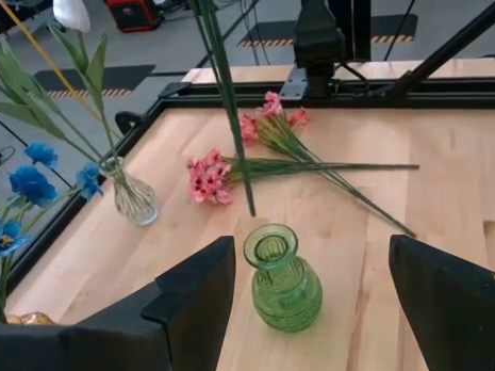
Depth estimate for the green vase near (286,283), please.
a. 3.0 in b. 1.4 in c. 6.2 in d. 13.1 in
d
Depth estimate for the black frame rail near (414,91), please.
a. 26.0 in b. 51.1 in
a
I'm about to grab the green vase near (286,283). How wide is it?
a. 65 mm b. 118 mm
a
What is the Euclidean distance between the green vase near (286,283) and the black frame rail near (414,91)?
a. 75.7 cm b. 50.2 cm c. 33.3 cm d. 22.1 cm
b
